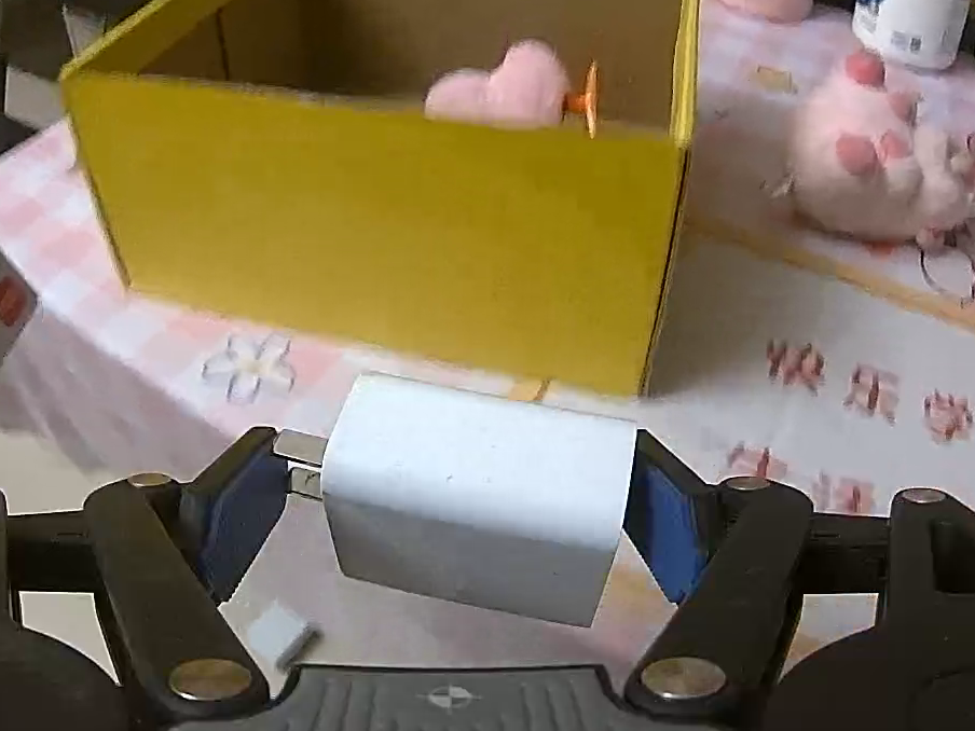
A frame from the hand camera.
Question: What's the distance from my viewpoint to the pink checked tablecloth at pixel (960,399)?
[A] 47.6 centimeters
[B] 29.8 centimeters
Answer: [B] 29.8 centimeters

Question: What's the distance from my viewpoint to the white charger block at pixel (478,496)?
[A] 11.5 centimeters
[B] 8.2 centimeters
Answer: [A] 11.5 centimeters

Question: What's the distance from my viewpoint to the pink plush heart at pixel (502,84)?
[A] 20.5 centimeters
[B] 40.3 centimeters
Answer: [B] 40.3 centimeters

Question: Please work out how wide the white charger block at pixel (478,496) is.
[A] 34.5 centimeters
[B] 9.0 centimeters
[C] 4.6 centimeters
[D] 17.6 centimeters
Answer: [C] 4.6 centimeters

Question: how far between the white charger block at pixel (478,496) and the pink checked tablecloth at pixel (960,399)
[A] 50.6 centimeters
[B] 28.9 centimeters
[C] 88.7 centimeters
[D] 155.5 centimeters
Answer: [B] 28.9 centimeters

